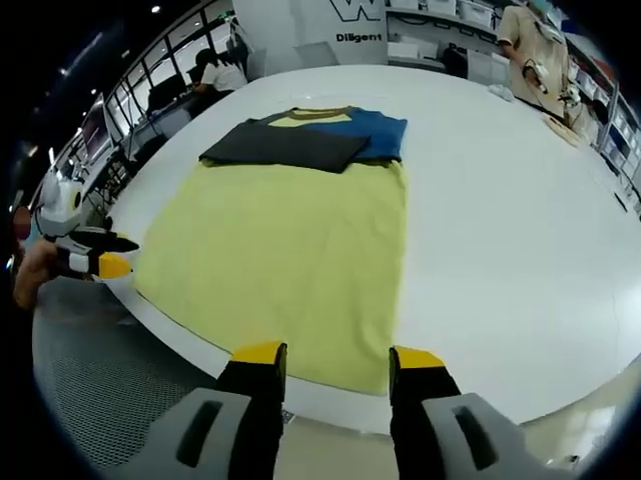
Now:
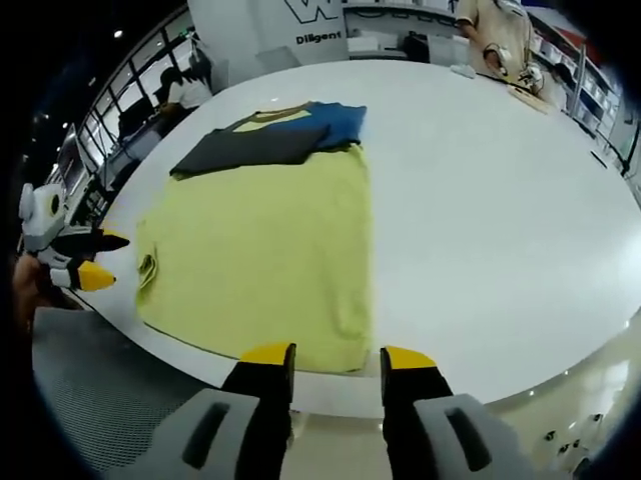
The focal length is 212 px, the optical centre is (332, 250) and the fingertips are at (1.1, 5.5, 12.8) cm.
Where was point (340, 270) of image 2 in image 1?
[369, 292]
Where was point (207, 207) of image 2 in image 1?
[236, 201]
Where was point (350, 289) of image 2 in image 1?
[376, 312]
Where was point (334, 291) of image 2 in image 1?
[361, 312]
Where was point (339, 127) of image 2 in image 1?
[379, 139]
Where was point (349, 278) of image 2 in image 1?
[376, 301]
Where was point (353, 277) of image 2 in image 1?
[381, 301]
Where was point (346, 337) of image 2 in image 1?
[368, 359]
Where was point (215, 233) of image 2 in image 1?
[243, 230]
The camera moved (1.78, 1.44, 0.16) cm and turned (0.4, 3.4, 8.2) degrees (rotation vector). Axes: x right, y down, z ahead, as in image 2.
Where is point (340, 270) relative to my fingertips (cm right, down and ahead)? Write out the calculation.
In image 1: (369, 292)
Lens distortion: small
Corrected for the turn = (369, 292) rotated by (-0.4, -3.4, -8.2) degrees = (362, 288)
Parallax in x = 362 - 340 = 22 px
Pixels from centre = 362 - 332 = 30 px
Depth = (focal length · move right - pixels from centre · move ahead) / parallax = (212 · 1.78 - 30 · 0.16) / 22 = (377.36 - 4.8) / 22 = 372.56 / 22 = 16.9 cm
Right of the camera = (x - centre x) · depth / focal length = (340 - 332) · 16.9 / 212 = 0.6 cm
Down from the camera = (y - centre y) · depth / focal length = (270 - 250) · 16.9 / 212 = 1.6 cm
Offset = (right, down, depth) - fingertips = (0.6, 1.6, 16.9) - (1.1, 5.5, 12.8) = (-0.5, -3.9, 4.1) cm
Would the fingertips close on that exact spot? no
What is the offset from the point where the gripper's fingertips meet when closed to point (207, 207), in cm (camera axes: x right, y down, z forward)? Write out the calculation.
In image 1: (236, 201)
Lens distortion: too large to triangulate
Depth ≈ 22.8 cm
Right of the camera ≈ -15.6 cm
Down from the camera ≈ -5.5 cm
Offset = (right, down, depth) - fingertips = (-15.6, -5.5, 22.8) - (1.1, 5.5, 12.8) = (-16.7, -11.0, 10.0) cm
Would the fingertips close on that exact spot? no
